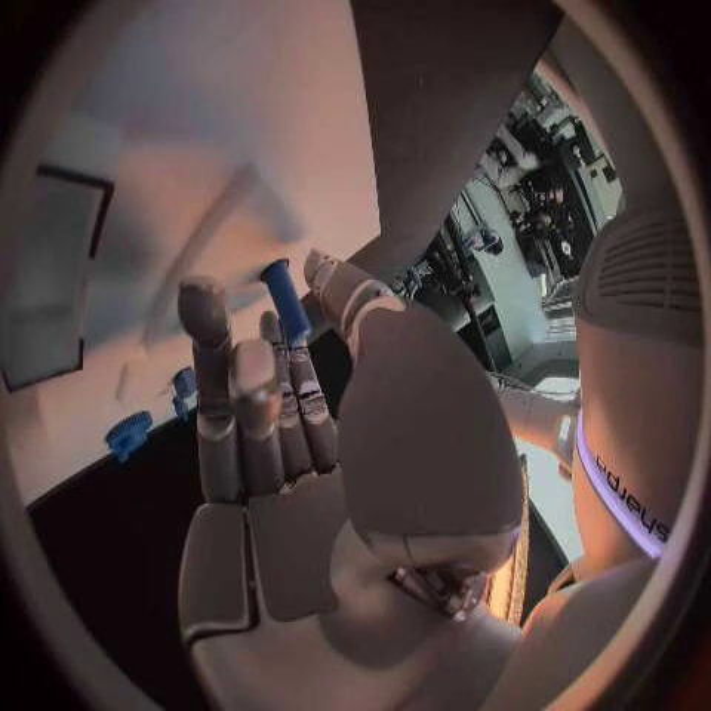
In this picture, how far from the camera is point (221, 177) (centimeters)? Return JSON.
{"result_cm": 5.2}
What's the distance from my viewpoint to point (259, 150) (centimeters)? Return JSON.
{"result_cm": 5.4}
What distance is point (322, 219) from the camera at (centimeters)? Return JSON.
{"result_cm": 12.0}
i need the depth for point (197, 255)
Give it in centimeters. Return JSON.
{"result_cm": 6.9}
Point (406, 227) or point (286, 196), farther from camera? Return JSON.
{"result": "point (406, 227)"}
From the camera, how far is point (221, 248) (centimeters)? Return JSON.
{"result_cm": 7.7}
What's the length of the vector from point (197, 255) to point (221, 248) (centimeters)? Return JSON.
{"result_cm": 1.2}
